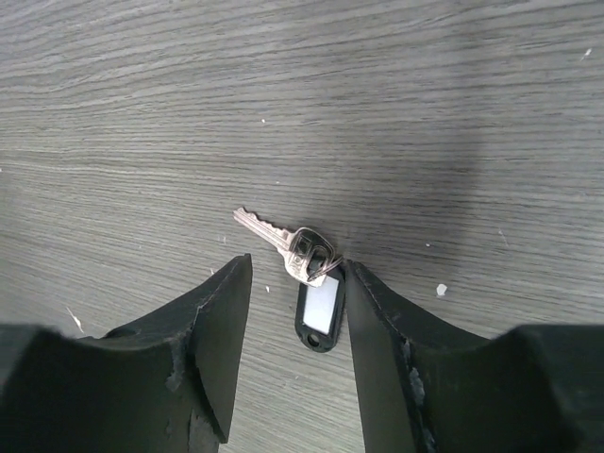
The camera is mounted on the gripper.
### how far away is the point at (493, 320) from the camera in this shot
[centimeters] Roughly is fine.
Around 13 centimeters.

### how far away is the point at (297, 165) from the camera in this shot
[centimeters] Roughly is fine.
Around 15 centimeters.

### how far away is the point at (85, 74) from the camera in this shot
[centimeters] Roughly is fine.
Around 19 centimeters.

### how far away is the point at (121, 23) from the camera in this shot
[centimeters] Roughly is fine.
Around 17 centimeters.

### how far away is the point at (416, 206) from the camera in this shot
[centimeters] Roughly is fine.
Around 13 centimeters.

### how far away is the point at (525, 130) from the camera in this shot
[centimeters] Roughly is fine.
Around 11 centimeters.

